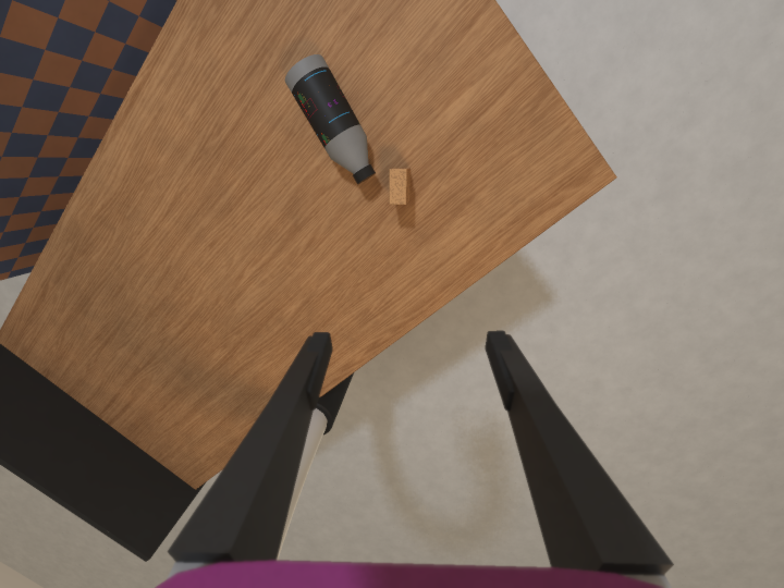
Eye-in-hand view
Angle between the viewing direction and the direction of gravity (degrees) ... 23
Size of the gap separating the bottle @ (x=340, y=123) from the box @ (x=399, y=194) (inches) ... 0.9
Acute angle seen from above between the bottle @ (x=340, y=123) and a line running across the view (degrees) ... 59
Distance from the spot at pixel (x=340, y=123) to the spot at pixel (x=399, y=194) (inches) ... 4.4
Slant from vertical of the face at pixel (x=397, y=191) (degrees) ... 90
